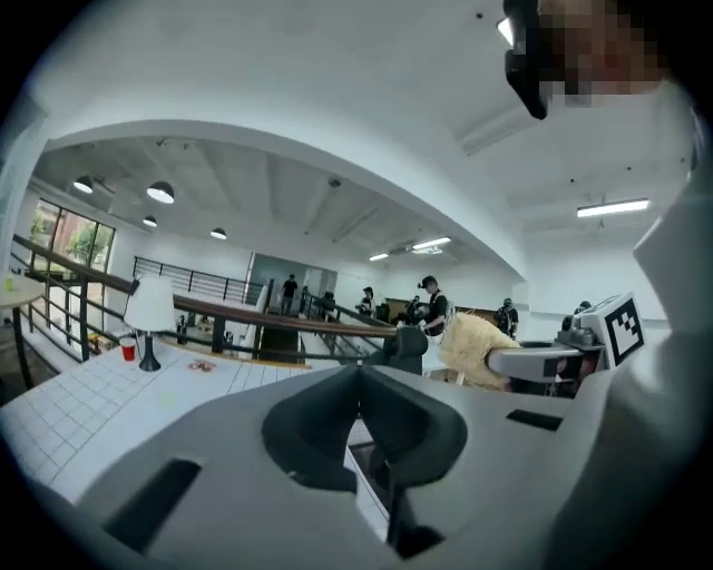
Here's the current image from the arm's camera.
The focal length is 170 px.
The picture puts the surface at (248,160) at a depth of 2.81 m.
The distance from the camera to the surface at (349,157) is 1.08 m.
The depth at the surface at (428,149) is 1.44 m.
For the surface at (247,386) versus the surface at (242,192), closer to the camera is the surface at (247,386).
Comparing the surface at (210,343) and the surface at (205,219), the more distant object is the surface at (205,219).
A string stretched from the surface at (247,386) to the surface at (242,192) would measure 5.38 m.
